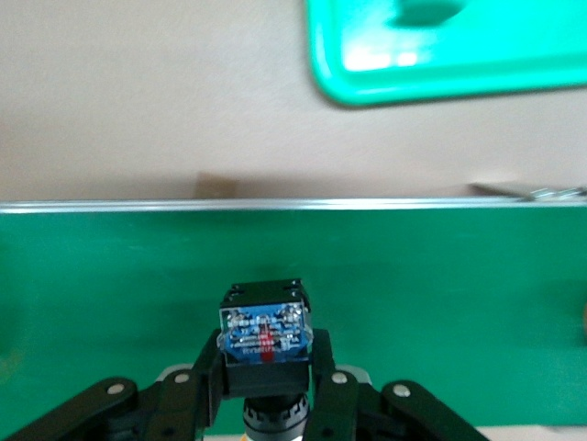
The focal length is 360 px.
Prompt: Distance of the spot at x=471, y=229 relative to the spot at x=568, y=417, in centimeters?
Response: Close to 15.2 centimeters.

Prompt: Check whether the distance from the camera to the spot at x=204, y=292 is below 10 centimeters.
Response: No

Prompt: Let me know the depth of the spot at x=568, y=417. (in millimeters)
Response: The spot at x=568, y=417 sits about 232 millimeters away.

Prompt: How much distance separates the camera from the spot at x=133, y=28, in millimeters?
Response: The spot at x=133, y=28 sits about 232 millimeters away.

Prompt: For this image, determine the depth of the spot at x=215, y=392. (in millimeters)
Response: Somewhere near 129 millimeters.

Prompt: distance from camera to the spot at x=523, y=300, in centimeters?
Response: The camera is 21.2 centimeters from the spot at x=523, y=300.

